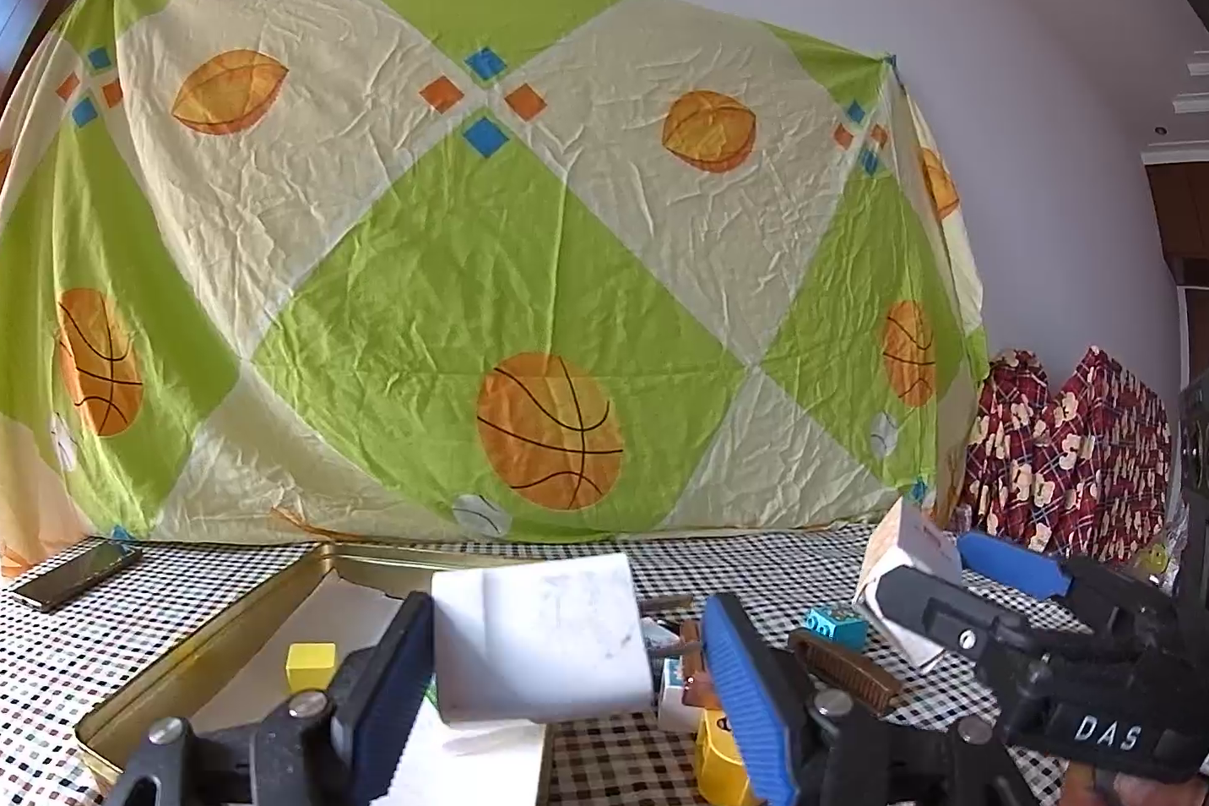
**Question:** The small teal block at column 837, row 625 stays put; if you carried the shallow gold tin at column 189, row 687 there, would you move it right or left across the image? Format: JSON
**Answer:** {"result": "right"}

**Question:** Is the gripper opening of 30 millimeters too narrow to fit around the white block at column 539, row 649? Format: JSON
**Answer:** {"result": true}

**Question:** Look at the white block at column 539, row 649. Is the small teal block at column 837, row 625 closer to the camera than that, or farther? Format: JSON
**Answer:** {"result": "farther"}

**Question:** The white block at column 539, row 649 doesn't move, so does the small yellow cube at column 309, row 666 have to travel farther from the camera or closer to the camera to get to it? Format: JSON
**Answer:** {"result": "closer"}

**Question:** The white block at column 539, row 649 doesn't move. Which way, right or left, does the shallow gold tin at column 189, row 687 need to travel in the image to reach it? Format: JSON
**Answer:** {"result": "right"}

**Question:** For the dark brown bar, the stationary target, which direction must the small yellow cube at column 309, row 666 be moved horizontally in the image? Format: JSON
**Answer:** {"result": "right"}

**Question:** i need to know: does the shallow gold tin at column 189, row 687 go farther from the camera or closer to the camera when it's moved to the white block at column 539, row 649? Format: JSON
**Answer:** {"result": "closer"}

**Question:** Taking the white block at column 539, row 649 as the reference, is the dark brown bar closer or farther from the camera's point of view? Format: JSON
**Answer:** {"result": "farther"}

